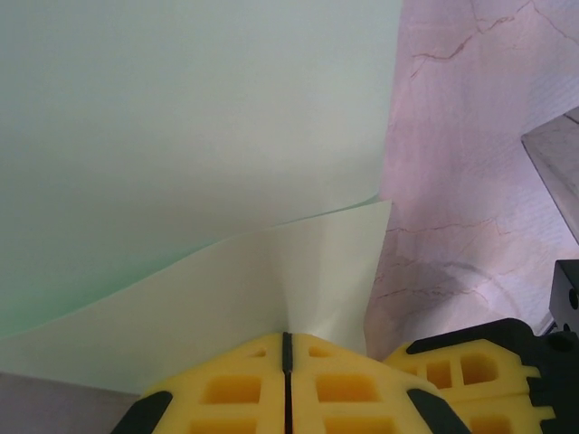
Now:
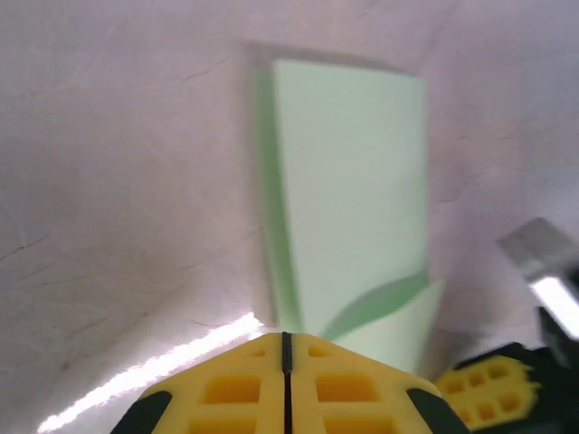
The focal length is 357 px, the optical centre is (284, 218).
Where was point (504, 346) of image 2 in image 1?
[493, 321]
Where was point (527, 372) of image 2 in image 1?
[535, 380]
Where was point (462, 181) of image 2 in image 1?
[475, 22]
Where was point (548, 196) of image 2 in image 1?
out of view
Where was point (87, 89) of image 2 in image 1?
out of view
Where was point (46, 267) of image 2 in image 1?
out of view
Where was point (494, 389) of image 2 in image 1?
[470, 402]
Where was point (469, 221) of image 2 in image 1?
[472, 108]
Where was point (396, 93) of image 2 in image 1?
out of view
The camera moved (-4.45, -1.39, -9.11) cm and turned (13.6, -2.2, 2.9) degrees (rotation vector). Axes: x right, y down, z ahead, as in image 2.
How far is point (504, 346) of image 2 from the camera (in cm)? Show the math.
Same point in image 1: (493, 321)
Lens distortion: small
Corrected for the turn = (493, 321) rotated by (-13.6, 2.2, -2.9) degrees = (543, 413)
Parallax in y = 413 − 346 = 67 px
Pixels from centre = 413 − 218 = 195 px
Depth = (focal length × move down − pixels from centre × move ahead) ÷ parallax = (357 × (-1.39) − 195 × (-9.11)) ÷ 67 = (-496.23 − (-1776.45)) ÷ 67 = 1280.22 ÷ 67 = 19.1 cm
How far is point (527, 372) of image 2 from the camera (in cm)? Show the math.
Same point in image 1: (535, 380)
Lens distortion: small
Corrected for the turn = (535, 380) rotated by (-13.6, 2.2, -2.9) degrees = (609, 488)
Parallax in y = 488 − 372 = 116 px
Pixels from centre = 488 − 218 = 270 px
Depth = (focal length × move down − pixels from centre × move ahead) ÷ parallax = (357 × (-1.39) − 270 × (-9.11)) ÷ 116 = (-496.23 − (-2459.7)) ÷ 116 = 1963.47 ÷ 116 = 16.9 cm
